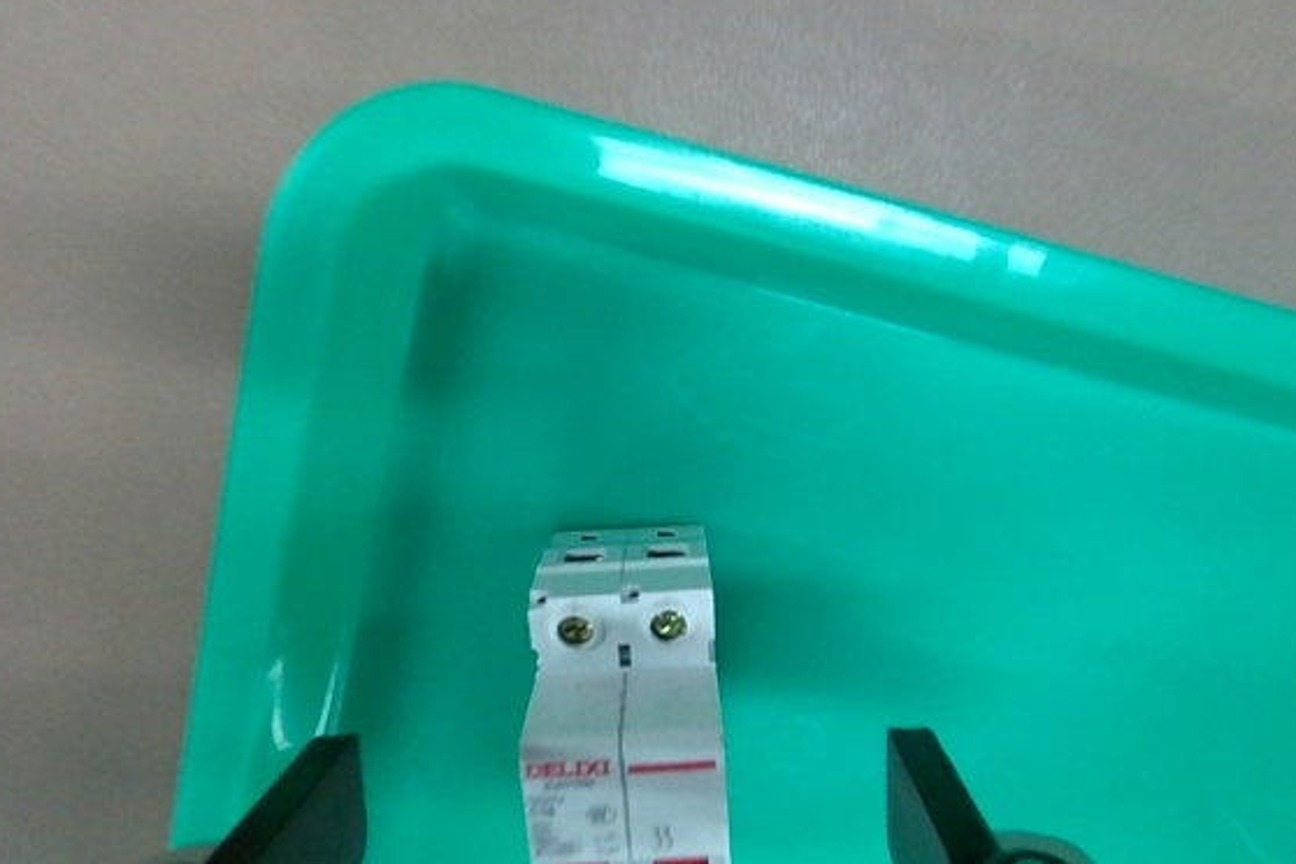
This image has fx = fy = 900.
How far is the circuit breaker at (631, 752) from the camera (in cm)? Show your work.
True span ≈ 3.5 cm
Edges: (520, 760), (724, 747)
Span in the image = sqrt((724 - 520)^2 + (760 - 747)^2) = 204 px
Depth = focal length * true span / span in the image = 900 * 3.5 / 204 = 15.4 cm
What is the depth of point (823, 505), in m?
0.211
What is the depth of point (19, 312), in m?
0.199
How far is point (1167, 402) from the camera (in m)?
0.207
